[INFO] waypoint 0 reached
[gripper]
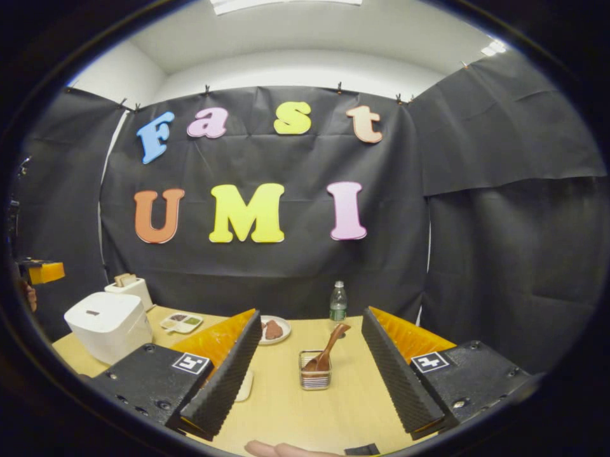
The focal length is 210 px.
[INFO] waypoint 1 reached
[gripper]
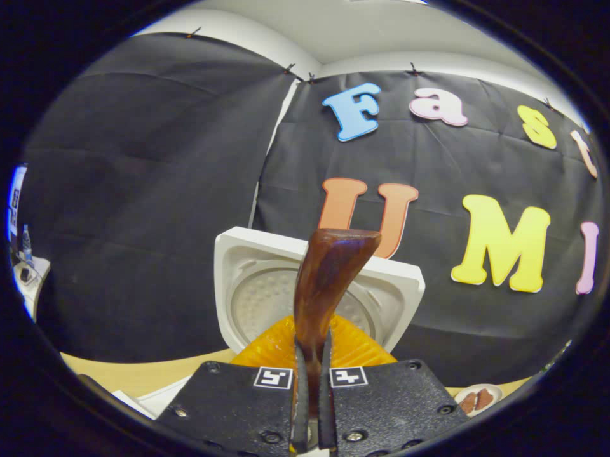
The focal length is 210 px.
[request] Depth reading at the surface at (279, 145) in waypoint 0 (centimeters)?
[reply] 95.8 cm.
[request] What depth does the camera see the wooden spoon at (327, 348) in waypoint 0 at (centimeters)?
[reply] 41.8 cm.
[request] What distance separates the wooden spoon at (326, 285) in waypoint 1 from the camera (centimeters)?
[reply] 8.6 cm.
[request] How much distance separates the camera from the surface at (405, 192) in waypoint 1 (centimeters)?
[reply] 57.0 cm.
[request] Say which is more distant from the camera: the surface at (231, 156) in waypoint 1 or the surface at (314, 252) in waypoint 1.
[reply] The surface at (231, 156) in waypoint 1.
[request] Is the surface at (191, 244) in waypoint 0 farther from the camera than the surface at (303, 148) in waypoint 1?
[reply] Yes.
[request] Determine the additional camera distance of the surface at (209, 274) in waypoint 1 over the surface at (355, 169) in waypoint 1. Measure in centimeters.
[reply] 14.5 cm.
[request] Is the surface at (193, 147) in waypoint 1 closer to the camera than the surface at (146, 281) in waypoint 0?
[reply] Yes.
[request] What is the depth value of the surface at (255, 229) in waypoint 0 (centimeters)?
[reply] 93.0 cm.
